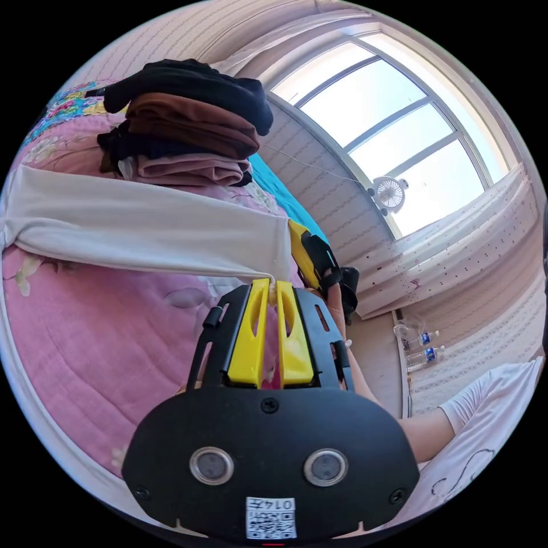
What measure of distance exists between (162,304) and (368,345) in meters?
1.272

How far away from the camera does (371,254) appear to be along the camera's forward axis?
1.089 m

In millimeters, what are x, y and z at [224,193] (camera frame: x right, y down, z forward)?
(-125, -210, 352)

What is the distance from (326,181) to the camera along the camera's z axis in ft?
3.279

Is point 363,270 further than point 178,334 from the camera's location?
Yes

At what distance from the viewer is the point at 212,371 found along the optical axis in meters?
0.059

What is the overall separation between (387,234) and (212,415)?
4.403 feet

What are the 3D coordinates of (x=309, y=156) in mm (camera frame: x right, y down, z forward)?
(245, -893, 952)

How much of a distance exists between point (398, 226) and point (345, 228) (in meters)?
0.460

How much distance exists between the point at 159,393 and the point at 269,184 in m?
0.698

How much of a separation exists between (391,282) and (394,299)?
134 mm

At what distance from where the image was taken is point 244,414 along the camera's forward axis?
0.042m

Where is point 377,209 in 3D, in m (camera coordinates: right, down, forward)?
(0.740, -0.505, 0.959)

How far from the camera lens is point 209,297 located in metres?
0.218

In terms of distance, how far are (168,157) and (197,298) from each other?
243mm

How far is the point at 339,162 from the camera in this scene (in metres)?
0.971

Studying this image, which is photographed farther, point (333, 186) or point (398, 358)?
point (333, 186)

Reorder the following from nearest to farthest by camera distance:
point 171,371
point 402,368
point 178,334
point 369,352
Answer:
point 171,371
point 178,334
point 402,368
point 369,352

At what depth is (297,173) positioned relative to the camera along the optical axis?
3.407 ft

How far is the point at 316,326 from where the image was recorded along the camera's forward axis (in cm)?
8.3

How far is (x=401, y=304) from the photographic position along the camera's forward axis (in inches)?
40.57

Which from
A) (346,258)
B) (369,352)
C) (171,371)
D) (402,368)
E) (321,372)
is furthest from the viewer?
(346,258)

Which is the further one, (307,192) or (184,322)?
(307,192)
